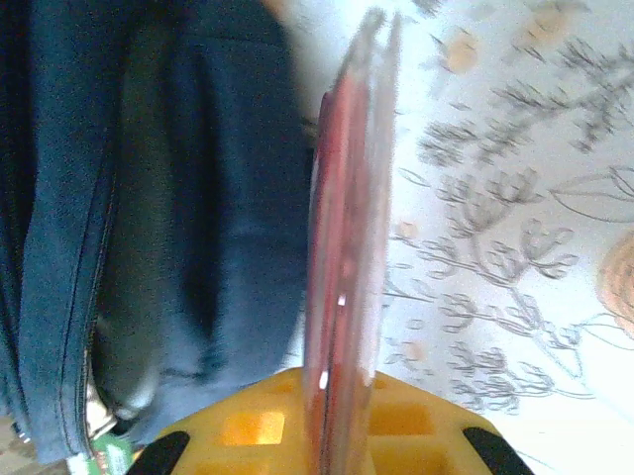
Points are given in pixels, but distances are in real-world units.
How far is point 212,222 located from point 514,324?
0.406 ft

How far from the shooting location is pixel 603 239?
0.122m

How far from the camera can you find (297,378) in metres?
0.083

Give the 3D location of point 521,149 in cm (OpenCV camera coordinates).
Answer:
(7.1, -3.1, 13.4)

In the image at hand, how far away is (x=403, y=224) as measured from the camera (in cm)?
16.8

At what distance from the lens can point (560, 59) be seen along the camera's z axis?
0.405 ft

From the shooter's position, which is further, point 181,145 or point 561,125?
point 181,145

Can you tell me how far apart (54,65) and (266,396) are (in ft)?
0.495

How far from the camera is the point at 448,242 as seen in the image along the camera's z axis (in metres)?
0.156

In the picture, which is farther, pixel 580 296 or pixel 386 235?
pixel 386 235

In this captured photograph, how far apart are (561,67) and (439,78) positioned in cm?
4.1

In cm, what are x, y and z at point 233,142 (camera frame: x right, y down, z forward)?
(-3.5, -3.9, 15.7)

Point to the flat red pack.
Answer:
(347,228)

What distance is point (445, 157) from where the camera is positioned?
15.2cm

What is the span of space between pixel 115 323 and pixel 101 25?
4.69 inches

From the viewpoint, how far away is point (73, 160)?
146mm

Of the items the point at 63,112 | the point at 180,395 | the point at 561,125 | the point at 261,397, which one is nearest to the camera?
the point at 261,397

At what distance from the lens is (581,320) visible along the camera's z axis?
0.423ft
